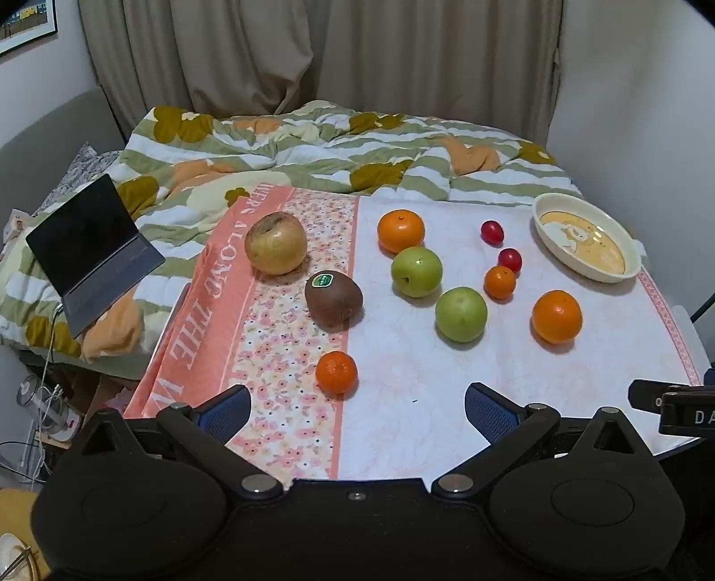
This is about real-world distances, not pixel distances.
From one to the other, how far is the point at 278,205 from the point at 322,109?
976 millimetres

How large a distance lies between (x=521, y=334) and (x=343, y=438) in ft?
0.71

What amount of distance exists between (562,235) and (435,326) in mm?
294

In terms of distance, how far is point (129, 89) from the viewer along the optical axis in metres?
1.04

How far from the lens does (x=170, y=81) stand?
1.08 metres

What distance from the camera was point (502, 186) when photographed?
903mm

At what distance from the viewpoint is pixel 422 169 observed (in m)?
0.84

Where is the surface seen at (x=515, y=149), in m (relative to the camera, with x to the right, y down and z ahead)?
(0.585, -0.602, 1.041)

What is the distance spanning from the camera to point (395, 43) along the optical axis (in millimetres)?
1093

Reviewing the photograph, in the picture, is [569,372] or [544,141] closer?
[569,372]

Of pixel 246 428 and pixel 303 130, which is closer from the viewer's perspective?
pixel 246 428

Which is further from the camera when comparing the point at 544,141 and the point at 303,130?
the point at 544,141

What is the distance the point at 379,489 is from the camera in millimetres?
60

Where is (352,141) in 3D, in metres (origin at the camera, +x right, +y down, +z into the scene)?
(-0.019, -0.582, 1.041)

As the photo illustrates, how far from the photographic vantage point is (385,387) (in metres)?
0.29

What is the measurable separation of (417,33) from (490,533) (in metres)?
1.60

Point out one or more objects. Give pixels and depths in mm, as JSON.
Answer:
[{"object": "open laptop", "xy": [92, 250], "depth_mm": 675}, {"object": "floral tablecloth", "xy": [402, 380], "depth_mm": 299}, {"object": "kiwi", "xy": [333, 298], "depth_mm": 317}, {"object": "flowered quilt", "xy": [313, 148], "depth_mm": 938}, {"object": "empty cream plate", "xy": [626, 250], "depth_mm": 410}, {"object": "yellow apple", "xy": [276, 242], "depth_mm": 343}]

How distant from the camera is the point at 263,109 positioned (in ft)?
4.16
